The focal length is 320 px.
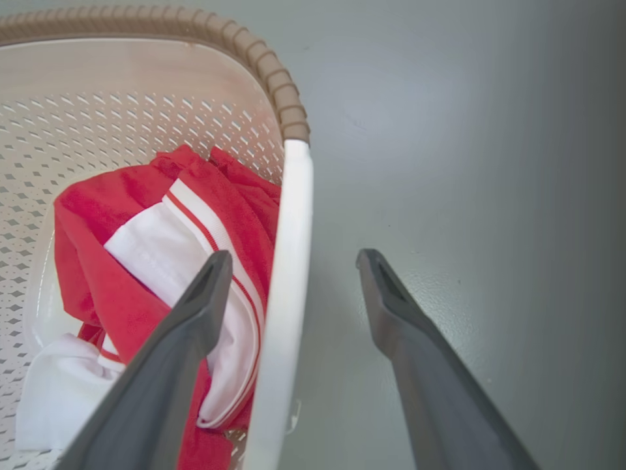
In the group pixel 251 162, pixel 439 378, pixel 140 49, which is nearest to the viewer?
pixel 439 378

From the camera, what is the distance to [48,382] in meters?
0.155

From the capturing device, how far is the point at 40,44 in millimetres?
133

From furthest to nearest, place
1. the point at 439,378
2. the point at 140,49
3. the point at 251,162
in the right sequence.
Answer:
1. the point at 251,162
2. the point at 140,49
3. the point at 439,378

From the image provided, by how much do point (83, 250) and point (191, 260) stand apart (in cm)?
5.8

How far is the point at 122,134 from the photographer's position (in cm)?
19.4

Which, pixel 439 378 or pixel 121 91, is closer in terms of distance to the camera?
pixel 439 378

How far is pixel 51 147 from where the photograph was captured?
19.9cm

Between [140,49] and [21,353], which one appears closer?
[140,49]

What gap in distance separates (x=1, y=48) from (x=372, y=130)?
0.219m

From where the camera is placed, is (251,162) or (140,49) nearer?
(140,49)

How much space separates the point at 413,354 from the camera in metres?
0.075

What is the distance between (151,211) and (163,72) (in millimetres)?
69

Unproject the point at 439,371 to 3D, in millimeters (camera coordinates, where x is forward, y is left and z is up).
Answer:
(69, -26, -29)

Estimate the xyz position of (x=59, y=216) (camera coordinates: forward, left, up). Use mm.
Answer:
(168, 145, 11)

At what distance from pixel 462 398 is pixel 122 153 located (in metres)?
0.235

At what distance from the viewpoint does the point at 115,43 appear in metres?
0.131

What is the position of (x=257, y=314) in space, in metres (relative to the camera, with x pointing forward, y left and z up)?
(0.160, 0.028, -0.041)

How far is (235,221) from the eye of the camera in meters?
0.173

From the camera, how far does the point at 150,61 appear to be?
13.7 centimetres

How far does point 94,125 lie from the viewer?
0.187 metres

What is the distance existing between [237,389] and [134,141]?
165 millimetres

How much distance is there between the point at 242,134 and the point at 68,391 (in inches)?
6.48
